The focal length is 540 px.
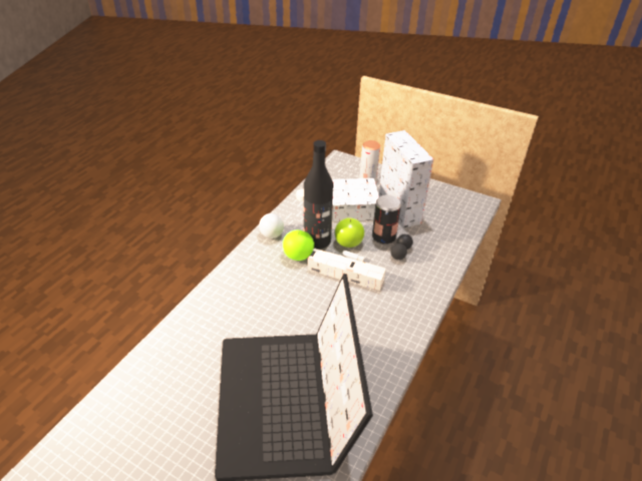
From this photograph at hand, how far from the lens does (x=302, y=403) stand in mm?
1066

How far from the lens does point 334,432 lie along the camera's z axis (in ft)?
3.219

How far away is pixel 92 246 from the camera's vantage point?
2393 millimetres

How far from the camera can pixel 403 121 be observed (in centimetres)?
185.7

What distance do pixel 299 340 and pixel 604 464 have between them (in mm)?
1155

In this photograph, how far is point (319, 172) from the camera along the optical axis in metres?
1.293

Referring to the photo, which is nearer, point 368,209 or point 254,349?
point 254,349

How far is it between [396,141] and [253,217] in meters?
1.258

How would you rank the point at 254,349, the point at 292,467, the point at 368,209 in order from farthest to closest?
the point at 368,209 → the point at 254,349 → the point at 292,467

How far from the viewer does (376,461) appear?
1679 millimetres

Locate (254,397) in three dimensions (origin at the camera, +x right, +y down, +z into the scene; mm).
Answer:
(-135, 316, 1073)

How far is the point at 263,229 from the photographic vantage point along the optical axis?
1.424 metres

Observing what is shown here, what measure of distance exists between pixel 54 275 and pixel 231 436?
5.222ft

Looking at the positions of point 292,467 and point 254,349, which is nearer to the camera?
point 292,467

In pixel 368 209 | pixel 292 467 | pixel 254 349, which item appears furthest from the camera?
pixel 368 209

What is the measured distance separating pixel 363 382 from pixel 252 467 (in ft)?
0.895

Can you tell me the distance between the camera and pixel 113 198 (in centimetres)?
266.2

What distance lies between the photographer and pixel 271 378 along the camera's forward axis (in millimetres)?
1108

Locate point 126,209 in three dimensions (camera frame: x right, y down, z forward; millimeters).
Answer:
(-957, -151, 2597)

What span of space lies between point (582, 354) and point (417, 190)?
3.495ft

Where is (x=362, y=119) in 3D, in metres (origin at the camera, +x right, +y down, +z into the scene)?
(0.148, -0.433, 1.931)

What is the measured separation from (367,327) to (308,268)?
0.229 meters

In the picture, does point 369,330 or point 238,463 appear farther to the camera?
point 369,330
